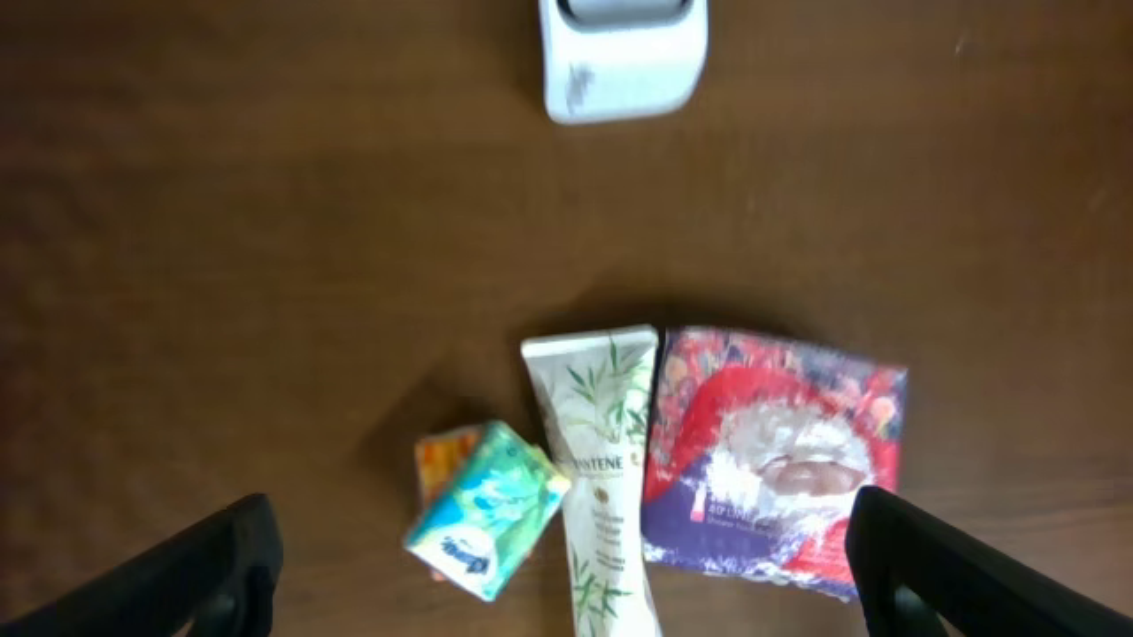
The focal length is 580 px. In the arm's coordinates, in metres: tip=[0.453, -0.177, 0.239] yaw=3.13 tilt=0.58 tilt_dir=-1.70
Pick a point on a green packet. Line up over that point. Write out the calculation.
Green packet: at (473, 537)
Spot straight below the gripper: (531, 424)
Gap right in the image ≈ -0.028 m
Gap up in the image ≈ -0.053 m
Image right, in the arm's axes = (cos(yaw), sin(yaw)) = (cos(3.13), sin(3.13)) = (-1.000, 0.012)
Image up, in the arm's axes = (-sin(yaw), cos(yaw)) = (-0.012, -1.000)
Move = gap right * image right + gap up * image up = -0.028 * (-1.000, 0.012) + (-0.053) * (-0.012, -1.000) = (0.029, 0.053) m
New position = tip + move = (0.453, -0.177) + (0.029, 0.053) = (0.482, -0.124) m
Distance to move = sqrt(0.029^2 + 0.053^2) = 0.060 m
Lined up before the move (within 0.02 m)? 0.060 >= 0.02, so no
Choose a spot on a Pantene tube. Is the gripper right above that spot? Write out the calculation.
Pantene tube: at (592, 368)
Spot straight below the gripper: (531, 424)
Gap right in the image ≈ 0.033 m
Gap up in the image ≈ 0.032 m
Image right, in the arm's axes = (cos(yaw), sin(yaw)) = (cos(3.13), sin(3.13)) = (-1.000, 0.012)
Image up, in the arm's axes = (-sin(yaw), cos(yaw)) = (-0.012, -1.000)
Move = gap right * image right + gap up * image up = 0.033 * (-1.000, 0.012) + 0.032 * (-0.012, -1.000) = (-0.033, -0.032) m
New position = tip + move = (0.453, -0.177) + (-0.033, -0.032) = (0.420, -0.209) m
Distance to move = sqrt((-0.033)^2 + (-0.032)^2) = 0.046 m
Lined up (within 0.02 m)? 0.046 >= 0.02, so no
